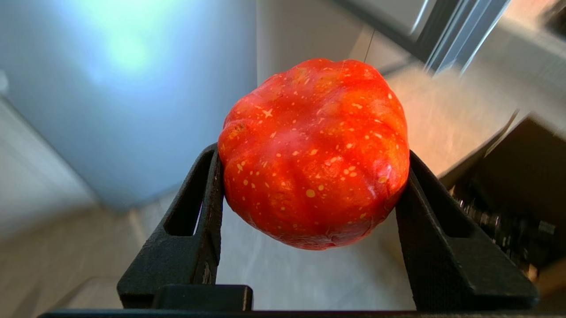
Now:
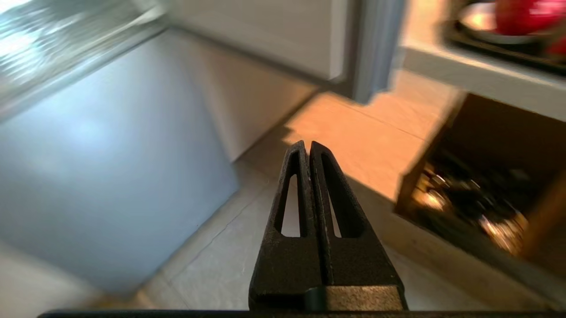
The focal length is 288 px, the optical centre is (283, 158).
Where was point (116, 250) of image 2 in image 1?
[123, 163]
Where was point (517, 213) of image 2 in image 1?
[530, 266]
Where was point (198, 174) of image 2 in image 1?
[223, 119]
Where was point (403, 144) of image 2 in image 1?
[432, 161]
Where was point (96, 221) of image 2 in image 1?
[114, 127]
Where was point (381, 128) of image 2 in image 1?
[415, 138]
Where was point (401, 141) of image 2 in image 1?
[431, 157]
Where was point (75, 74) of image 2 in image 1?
out of view
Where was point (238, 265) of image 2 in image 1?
[232, 220]
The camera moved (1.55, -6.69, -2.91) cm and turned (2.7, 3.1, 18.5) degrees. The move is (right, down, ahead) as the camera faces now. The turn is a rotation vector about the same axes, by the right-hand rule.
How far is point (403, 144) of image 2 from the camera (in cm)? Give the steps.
Same point in image 1: (432, 161)
Lens distortion: small
With the camera's turn undone = (432, 161) rotated by (-2.7, -3.1, -18.5) degrees = (408, 130)
Parallax in y = 130 - 144 = -14 px
Pixels from centre = 130 - 158 = -28 px
Depth = (focal length · move down - pixels from centre · move ahead) / parallax = (288 · (-6.69) - (-28) · (-2.91)) / (-14) = (-1926.72 - 81.48) / (-14) = -2008.2 / (-14) = 143.4 cm
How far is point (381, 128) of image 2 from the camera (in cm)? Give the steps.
Same point in image 1: (415, 138)
Lens distortion: small
With the camera's turn undone = (415, 138) rotated by (-2.7, -3.1, -18.5) degrees = (386, 114)
Parallax in y = 114 - 128 = -14 px
Pixels from centre = 114 - 158 = -44 px
Depth = (focal length · move down - pixels from centre · move ahead) / parallax = (288 · (-6.69) - (-44) · (-2.91)) / (-14) = (-1926.72 - 128.04) / (-14) = -2054.76 / (-14) = 146.8 cm
